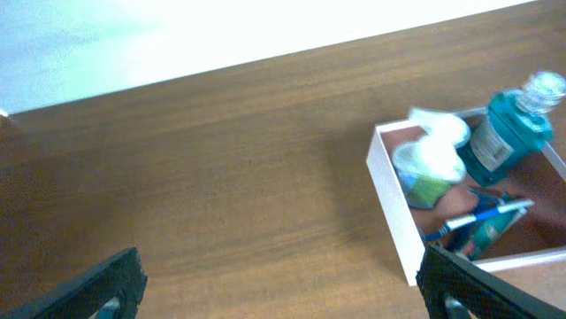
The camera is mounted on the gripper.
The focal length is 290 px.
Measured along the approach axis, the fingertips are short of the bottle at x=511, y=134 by 24.5 centimeters.
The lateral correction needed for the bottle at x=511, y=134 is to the right.
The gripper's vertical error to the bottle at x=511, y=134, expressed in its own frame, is 4.8 centimeters down.
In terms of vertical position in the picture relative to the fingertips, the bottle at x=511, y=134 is further up.
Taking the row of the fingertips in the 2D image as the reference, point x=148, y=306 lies below it.
